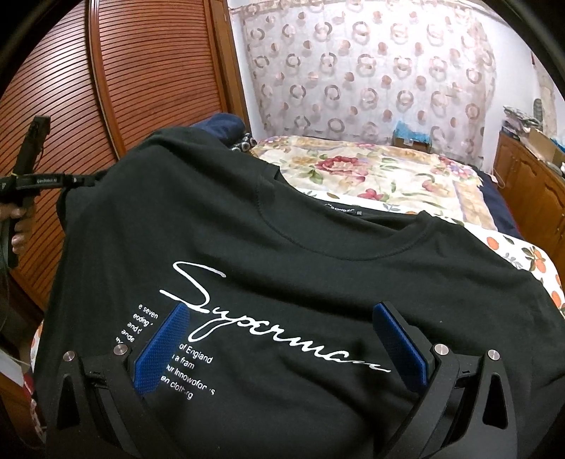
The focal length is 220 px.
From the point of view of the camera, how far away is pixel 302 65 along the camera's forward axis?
4.588 ft

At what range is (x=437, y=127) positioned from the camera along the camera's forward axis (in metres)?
1.219

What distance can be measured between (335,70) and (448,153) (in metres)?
1.112

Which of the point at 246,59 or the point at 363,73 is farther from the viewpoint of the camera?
the point at 246,59

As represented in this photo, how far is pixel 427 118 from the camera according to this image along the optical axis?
4.016 feet

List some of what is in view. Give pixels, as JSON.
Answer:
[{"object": "bed", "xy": [388, 176]}]

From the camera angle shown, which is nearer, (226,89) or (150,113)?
(150,113)

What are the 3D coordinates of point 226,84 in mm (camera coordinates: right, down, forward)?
(-383, -1090, 1215)

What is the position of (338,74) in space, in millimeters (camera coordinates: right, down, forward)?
(451, -1326, 1346)

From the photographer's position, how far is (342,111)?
1549 millimetres

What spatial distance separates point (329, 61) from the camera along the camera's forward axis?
1.297m

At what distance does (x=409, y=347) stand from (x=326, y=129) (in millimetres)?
1956

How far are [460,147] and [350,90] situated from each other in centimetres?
99.4

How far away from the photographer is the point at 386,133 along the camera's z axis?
148.4 centimetres

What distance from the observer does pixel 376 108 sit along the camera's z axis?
139.7cm

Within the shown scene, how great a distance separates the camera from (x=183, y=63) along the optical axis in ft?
2.651

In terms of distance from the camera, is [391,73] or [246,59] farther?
[246,59]

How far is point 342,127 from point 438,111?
0.853 metres
